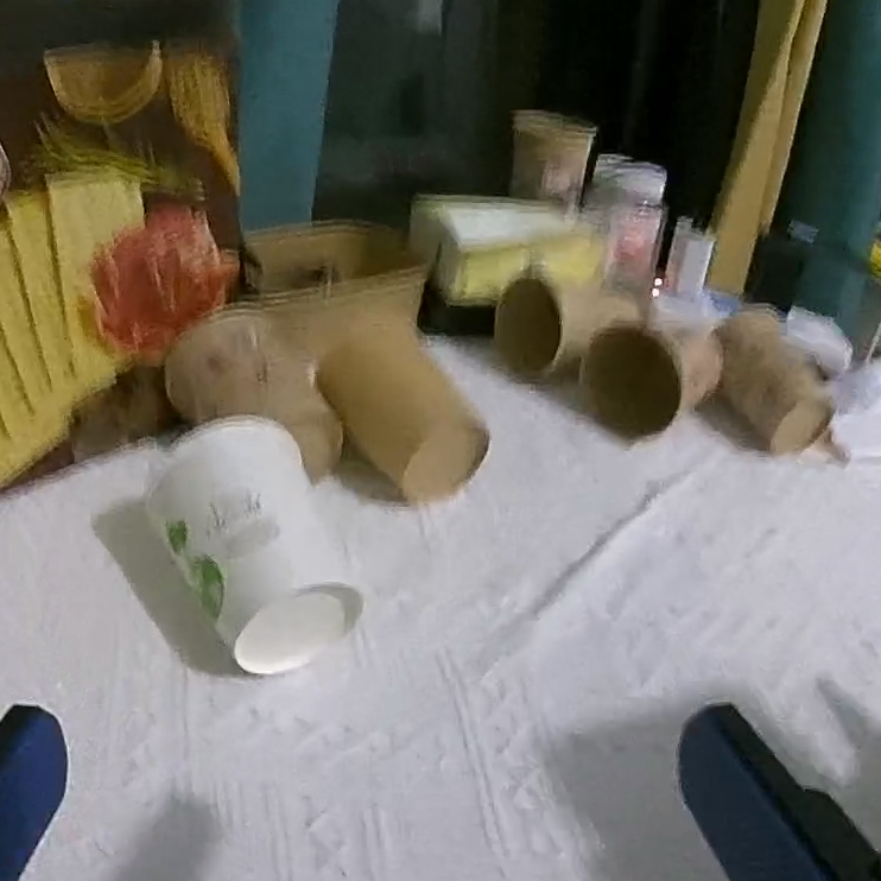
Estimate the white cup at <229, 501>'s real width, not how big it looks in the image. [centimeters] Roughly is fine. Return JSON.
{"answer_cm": 6}
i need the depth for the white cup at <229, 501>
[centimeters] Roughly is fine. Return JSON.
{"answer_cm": 28}
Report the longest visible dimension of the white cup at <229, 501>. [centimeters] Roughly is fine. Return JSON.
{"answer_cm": 10}
